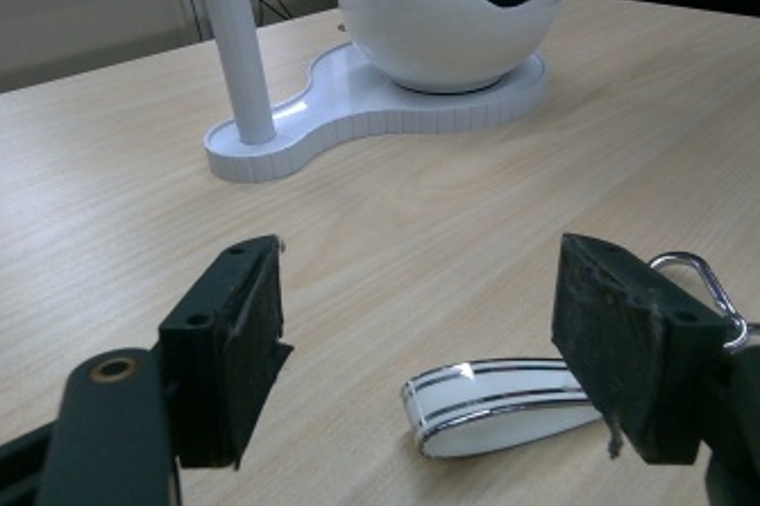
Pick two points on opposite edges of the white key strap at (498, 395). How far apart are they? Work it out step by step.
Actual span ≈ 2.3 cm
Edges: (491, 359), (509, 445)
Apparent span = √((509 - 491)² + (445 - 359)²) = 88 px
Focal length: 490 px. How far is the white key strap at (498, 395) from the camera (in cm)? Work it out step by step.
Distance from the camera = focal length · actual span / apparent span = 490 · 2.3 / 88 = 12.8 cm
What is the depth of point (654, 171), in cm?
25.0
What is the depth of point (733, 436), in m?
0.061
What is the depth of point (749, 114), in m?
0.301
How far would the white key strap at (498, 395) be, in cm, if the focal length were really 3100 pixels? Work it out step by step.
Distance from the camera = focal length · actual span / apparent span = 3100 · 2.3 / 88 = 81.0 cm
